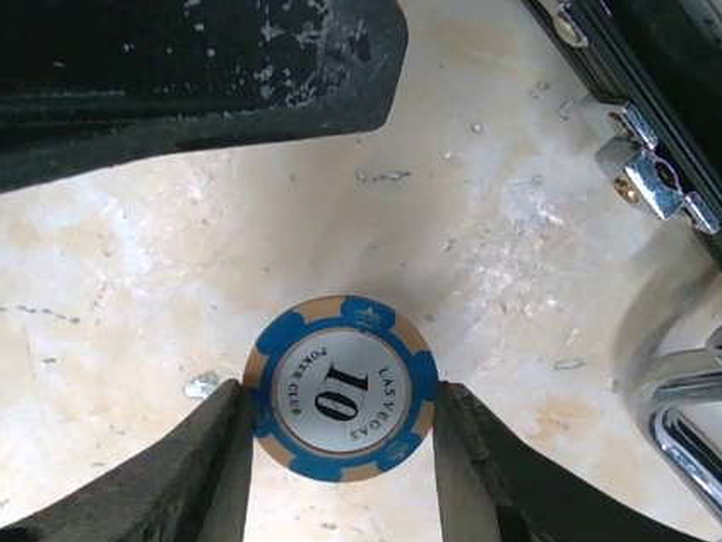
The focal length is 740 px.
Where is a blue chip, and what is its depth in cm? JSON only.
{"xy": [339, 377], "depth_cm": 14.7}
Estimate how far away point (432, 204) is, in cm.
16.0
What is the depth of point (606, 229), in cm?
16.3
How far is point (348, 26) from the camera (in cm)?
7.1
